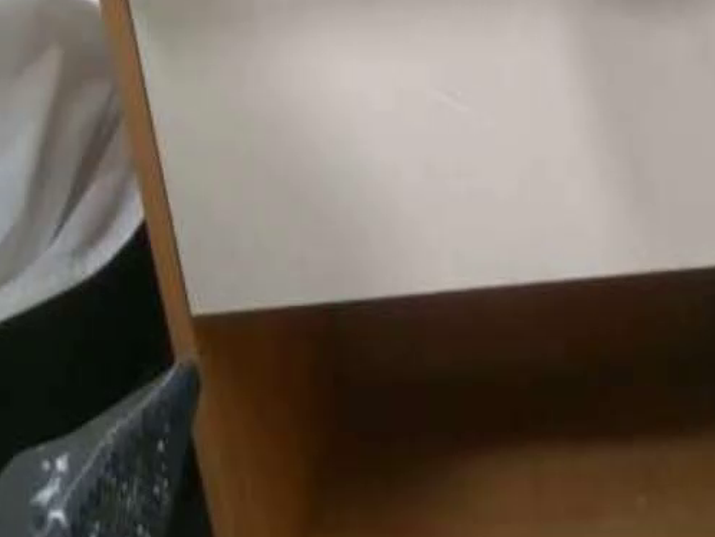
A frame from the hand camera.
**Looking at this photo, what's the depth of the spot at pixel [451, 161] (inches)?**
13.1in

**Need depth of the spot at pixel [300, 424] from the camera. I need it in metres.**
0.543m

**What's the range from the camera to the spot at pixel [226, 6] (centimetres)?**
32.6cm

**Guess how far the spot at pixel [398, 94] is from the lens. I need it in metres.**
0.327m

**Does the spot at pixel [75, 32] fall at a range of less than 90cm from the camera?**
yes

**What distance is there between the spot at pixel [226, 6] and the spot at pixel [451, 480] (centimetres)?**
35.8cm

